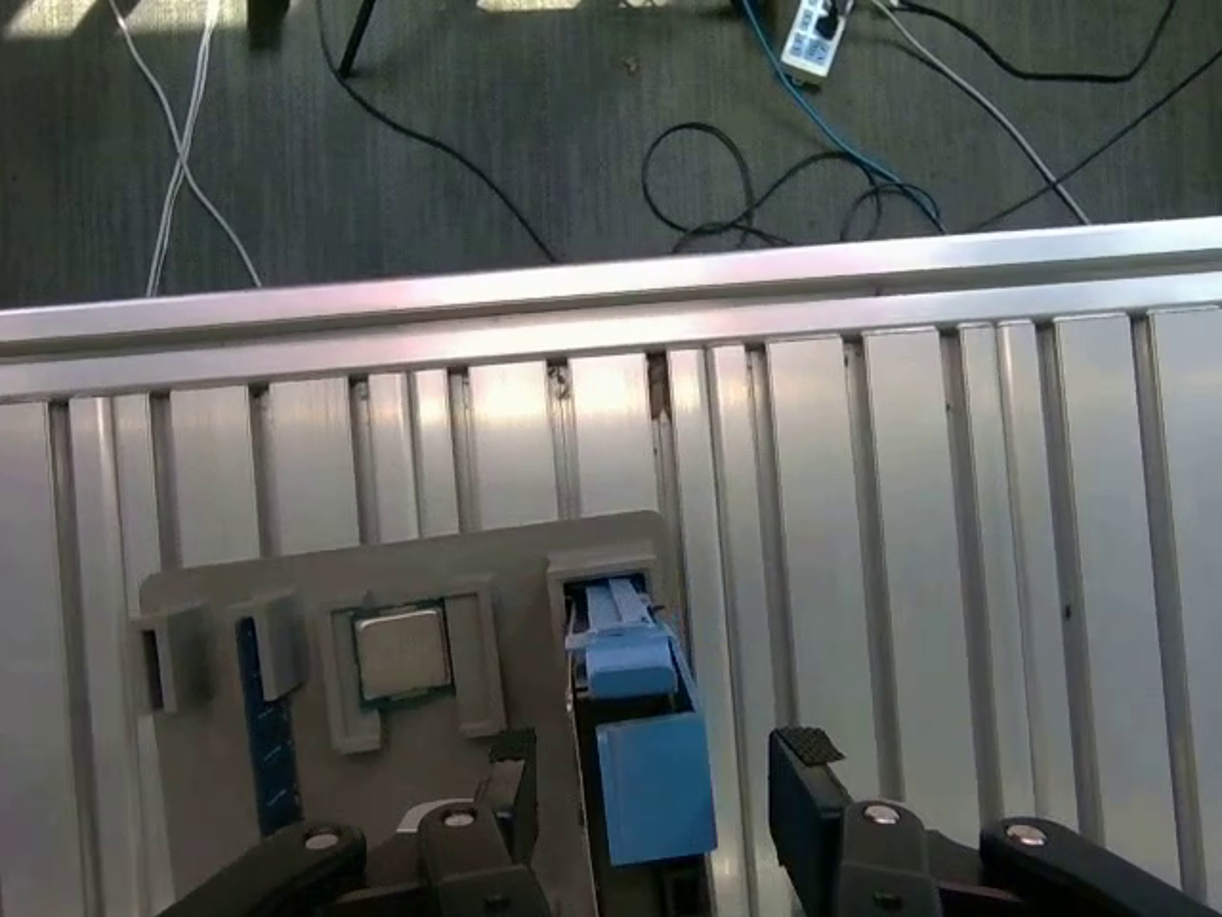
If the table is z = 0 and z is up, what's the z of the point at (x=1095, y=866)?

Around 20.8 centimetres.

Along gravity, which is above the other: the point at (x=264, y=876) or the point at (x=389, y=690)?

The point at (x=264, y=876).

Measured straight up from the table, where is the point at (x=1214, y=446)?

Around 0.0 centimetres.

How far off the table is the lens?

Around 30.4 centimetres.

